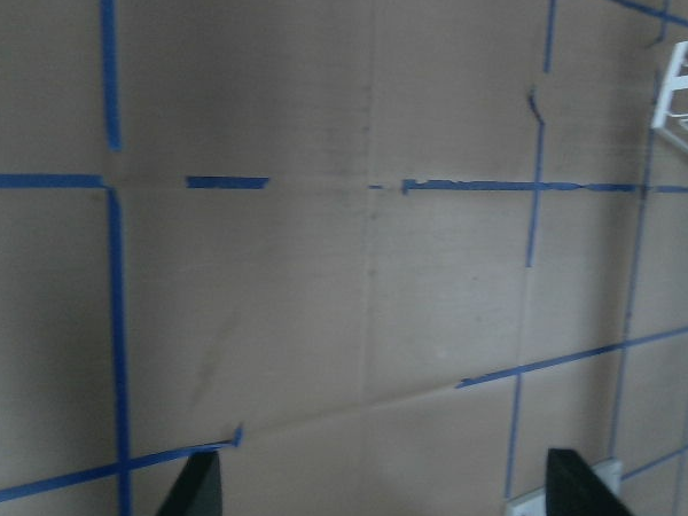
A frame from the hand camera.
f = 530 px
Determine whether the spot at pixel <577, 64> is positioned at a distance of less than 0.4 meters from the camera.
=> No.
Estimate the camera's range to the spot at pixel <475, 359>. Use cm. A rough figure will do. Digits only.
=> 65
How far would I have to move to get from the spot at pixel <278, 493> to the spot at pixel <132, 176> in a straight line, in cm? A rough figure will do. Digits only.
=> 34
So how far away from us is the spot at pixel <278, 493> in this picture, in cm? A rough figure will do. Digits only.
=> 53
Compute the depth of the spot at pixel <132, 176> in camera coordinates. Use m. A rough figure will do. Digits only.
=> 0.42
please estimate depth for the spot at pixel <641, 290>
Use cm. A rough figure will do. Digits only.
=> 82
